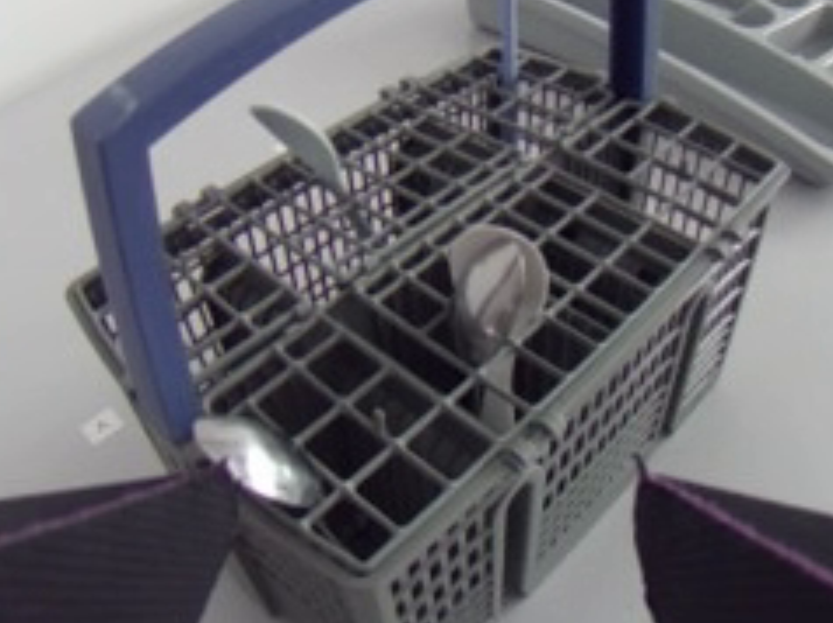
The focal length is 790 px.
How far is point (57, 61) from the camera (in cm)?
60.8
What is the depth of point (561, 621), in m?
0.27
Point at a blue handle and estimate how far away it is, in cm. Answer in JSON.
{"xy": [267, 22], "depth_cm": 15.7}
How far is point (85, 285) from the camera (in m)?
0.23
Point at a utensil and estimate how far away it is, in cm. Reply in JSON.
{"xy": [274, 470], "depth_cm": 16.5}
